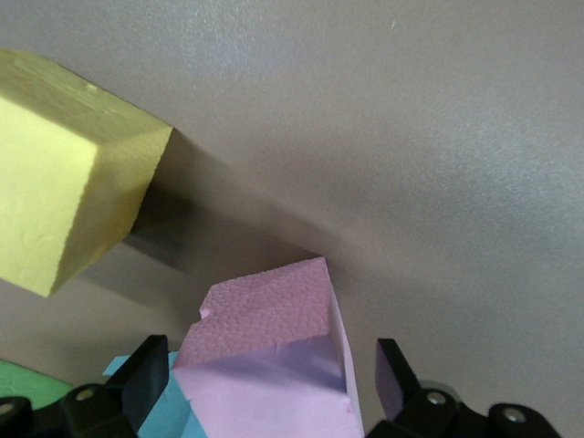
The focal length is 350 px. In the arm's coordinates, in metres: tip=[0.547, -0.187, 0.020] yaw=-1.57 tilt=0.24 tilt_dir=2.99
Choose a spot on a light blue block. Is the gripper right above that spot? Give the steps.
Light blue block: pixel (171, 419)
Spot straight below the gripper: (272, 356)
Error right in the image ≈ -0.044 m
Error up in the image ≈ -0.020 m
Image right, in the arm's axes = (cos(yaw), sin(yaw)) = (cos(-1.57), sin(-1.57)) = (0.001, -1.000)
Image up, in the arm's axes = (-sin(yaw), cos(yaw)) = (1.000, 0.001)
Move = error right · image right + error up · image up = -0.044 · (0.001, -1.000) + (-0.020) · (1.000, 0.001) = (-0.020, 0.044) m
New position = tip + move = (0.547, -0.187) + (-0.020, 0.044) = (0.527, -0.143) m
Distance to move = √((-0.020)² + 0.044²) = 0.048 m
Lined up (within 0.02 m)? 0.048 ≥ 0.02, so no
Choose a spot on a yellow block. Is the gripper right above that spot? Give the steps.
Yellow block: pixel (82, 151)
Spot straight below the gripper: (272, 356)
Error right in the image ≈ -0.047 m
Error up in the image ≈ 0.100 m
Image right, in the arm's axes = (cos(yaw), sin(yaw)) = (cos(-1.57), sin(-1.57)) = (0.001, -1.000)
Image up, in the arm's axes = (-sin(yaw), cos(yaw)) = (1.000, 0.001)
Move = error right · image right + error up · image up = -0.047 · (0.001, -1.000) + 0.100 · (1.000, 0.001) = (0.100, 0.047) m
New position = tip + move = (0.547, -0.187) + (0.100, 0.047) = (0.647, -0.140) m
Distance to move = √(0.100² + 0.047²) = 0.110 m
Lined up (within 0.02 m)? 0.110 ≥ 0.02, so no
